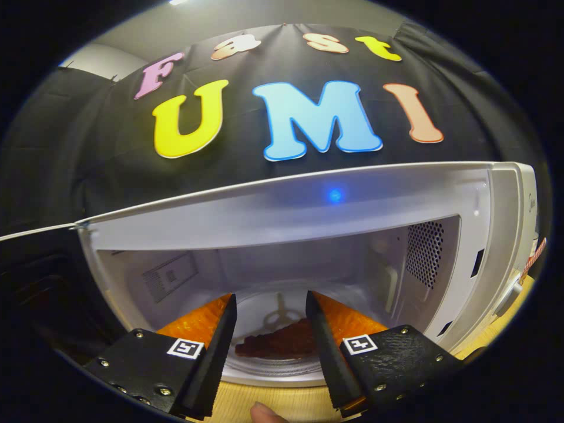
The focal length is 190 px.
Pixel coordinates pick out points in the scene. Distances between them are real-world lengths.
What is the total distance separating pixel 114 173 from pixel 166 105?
34.7 centimetres

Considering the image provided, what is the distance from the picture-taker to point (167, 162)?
494mm

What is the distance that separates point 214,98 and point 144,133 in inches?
11.39

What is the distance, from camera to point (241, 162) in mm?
476

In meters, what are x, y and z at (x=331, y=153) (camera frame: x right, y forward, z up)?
(0.127, 0.458, 0.168)

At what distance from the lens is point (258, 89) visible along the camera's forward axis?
0.47 meters

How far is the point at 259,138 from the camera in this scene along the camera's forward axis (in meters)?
0.47

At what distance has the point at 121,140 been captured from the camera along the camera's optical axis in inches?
20.05

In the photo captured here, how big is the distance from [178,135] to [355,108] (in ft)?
1.75

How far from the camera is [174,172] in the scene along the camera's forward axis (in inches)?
19.36

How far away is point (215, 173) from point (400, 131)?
54.7 cm

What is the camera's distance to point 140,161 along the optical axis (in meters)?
0.50

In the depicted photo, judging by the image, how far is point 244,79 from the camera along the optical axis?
47.8 cm

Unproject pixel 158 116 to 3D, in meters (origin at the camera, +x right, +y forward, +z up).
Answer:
(-0.429, 0.502, 0.398)

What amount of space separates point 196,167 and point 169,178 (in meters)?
0.10

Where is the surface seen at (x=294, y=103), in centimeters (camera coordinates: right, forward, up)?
(4.0, 46.2, 35.1)

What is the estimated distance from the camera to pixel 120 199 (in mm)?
503

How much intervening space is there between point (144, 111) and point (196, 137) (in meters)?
0.35
